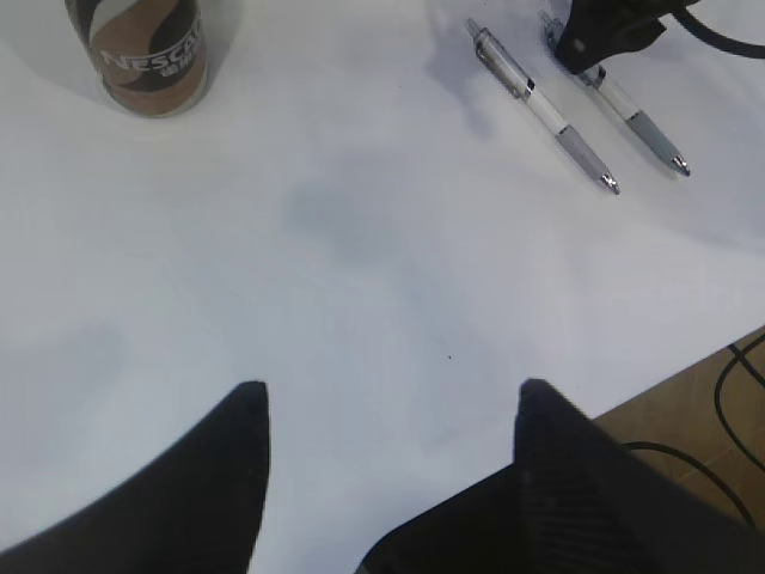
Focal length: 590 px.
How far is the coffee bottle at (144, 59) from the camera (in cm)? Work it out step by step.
Physical span ≈ 5.6 cm
Opposite edges: (90, 59), (207, 59)
Apparent span = 207 - 90 = 117 px
Depth = focal length * physical span / apparent span = 590 * 5.6 / 117 = 28.2 cm
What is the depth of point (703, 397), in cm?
118.4
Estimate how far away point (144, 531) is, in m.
0.069
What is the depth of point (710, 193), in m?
0.405
